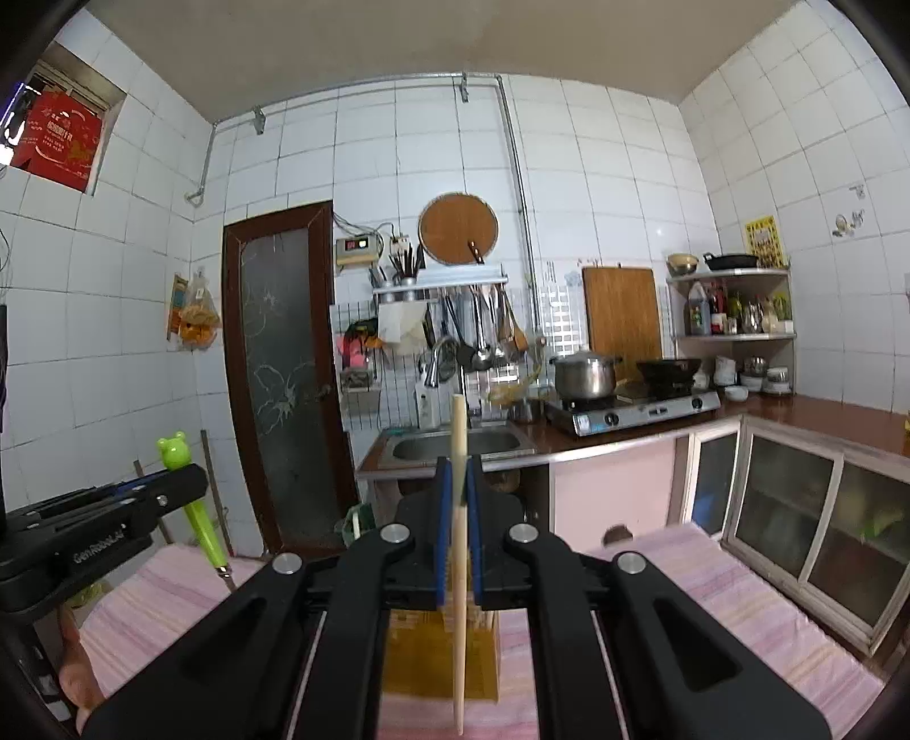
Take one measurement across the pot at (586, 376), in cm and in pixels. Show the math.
Actual size ≈ 18.2 cm
Opposite edges: (585, 350), (585, 399)
Apparent size = 399 - 350 = 49 px
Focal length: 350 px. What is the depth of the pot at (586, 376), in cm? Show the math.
Depth = focal length × actual size / apparent size = 350 × 18.2 / 49 = 130.0 cm
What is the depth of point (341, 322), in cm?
156.0
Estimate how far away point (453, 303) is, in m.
1.526
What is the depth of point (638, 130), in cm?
157.5
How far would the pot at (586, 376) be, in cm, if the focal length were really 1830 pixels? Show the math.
Depth = focal length × actual size / apparent size = 1830 × 18.2 / 49 = 679.7 cm
